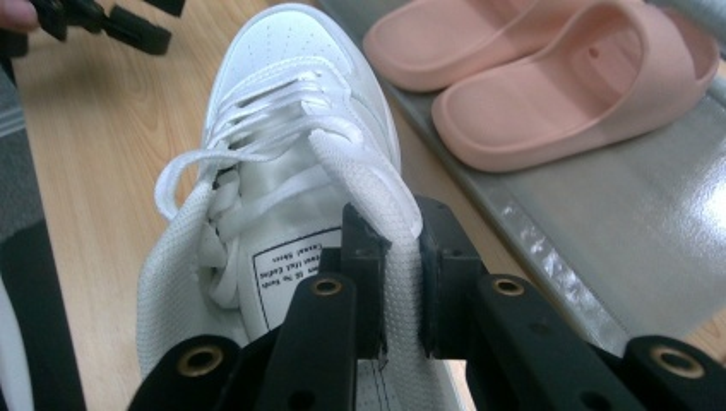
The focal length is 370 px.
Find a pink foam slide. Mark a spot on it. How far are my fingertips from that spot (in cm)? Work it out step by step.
Where the fingertips would meet: pixel (391, 226), depth ≈ 11.2 cm
Pink foam slide: pixel (620, 74), depth ≈ 32.3 cm
Forward = object depth - fingertip depth = 32.3 - 11.2 = 21.1 cm
Right of the fingertips ≈ 21.8 cm
Down from the fingertips ≈ -12.1 cm
Straight-line distance = √(forward² + right² + down²) = √(21.1² + 21.8² + (-12.1)²) = 32.7 cm
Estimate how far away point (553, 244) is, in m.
0.275
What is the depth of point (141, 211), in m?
0.291
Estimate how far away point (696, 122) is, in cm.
31.9
